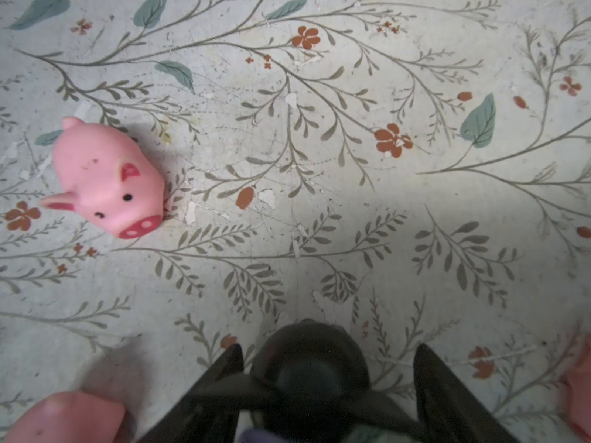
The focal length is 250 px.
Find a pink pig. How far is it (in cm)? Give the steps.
Pixel: (111, 182)
Edges: (93, 223), (124, 134)
Apparent size = √((124 − 93)² + (223 − 134)²) = 94 px
Actual size ≈ 3.7 cm
Depth = focal length × actual size ÷ apparent size = 250 × 3.7 ÷ 94 = 9.8 cm
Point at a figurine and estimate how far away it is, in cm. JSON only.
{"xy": [72, 417], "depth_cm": 8.1}
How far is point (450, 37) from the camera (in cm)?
14.7
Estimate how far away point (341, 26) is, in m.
0.146
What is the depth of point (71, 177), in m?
0.095
